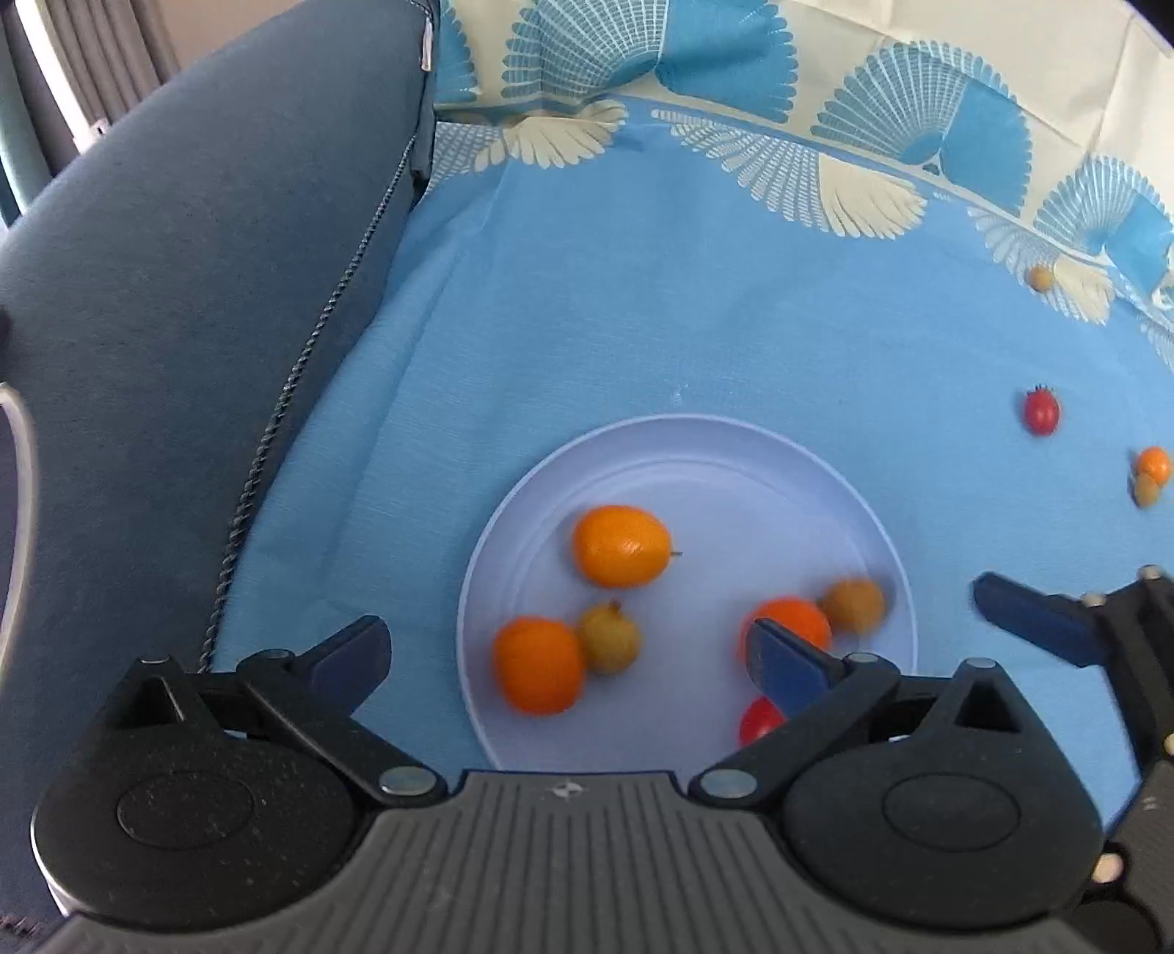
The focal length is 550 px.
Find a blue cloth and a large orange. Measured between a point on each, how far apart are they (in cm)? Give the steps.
Blue cloth: pixel (552, 303), depth ~ 29.1 cm
Large orange: pixel (621, 544), depth ~ 20.6 cm
Offset in the image plane ~ 12.8 cm
Depth offset = 29.1 - 20.6 = 8.5 cm
Straight-line distance = sqrt(offset in the image plane**2 + depth offset**2) = sqrt(12.8**2 + 8.5**2) = 15.4 cm
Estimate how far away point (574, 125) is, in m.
0.373
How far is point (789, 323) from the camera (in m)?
0.296
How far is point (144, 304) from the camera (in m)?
0.143
